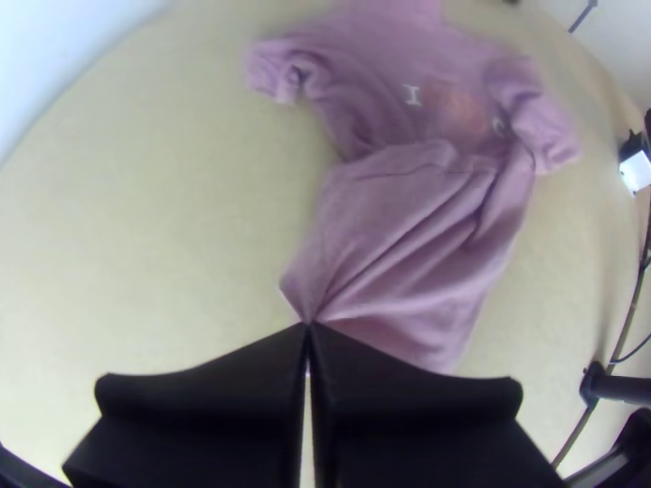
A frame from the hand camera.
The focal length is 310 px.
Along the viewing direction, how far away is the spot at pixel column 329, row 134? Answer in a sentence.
The estimated depth of the spot at pixel column 329, row 134 from the camera is 10.7 inches.

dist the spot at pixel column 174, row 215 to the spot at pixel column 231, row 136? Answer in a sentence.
The straight-line distance between the spot at pixel column 174, row 215 and the spot at pixel column 231, row 136 is 3.5 inches.

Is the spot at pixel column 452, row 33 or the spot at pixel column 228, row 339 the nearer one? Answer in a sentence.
Of the spot at pixel column 452, row 33 and the spot at pixel column 228, row 339, the shallower in depth is the spot at pixel column 228, row 339.

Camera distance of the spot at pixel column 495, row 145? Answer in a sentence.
The distance from the camera to the spot at pixel column 495, row 145 is 10.7 inches.

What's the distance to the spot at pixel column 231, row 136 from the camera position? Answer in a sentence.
The z-distance from the camera to the spot at pixel column 231, row 136 is 10.5 inches.

